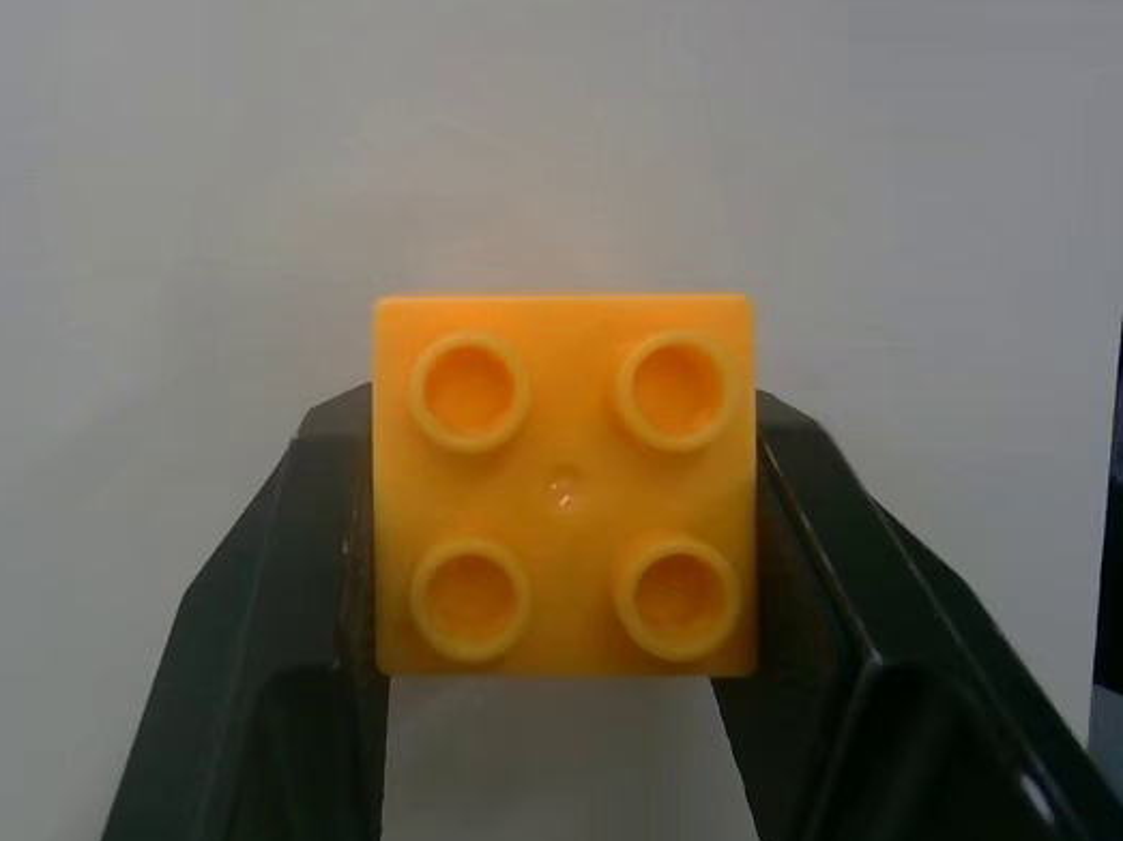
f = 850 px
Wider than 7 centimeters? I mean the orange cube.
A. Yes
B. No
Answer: B
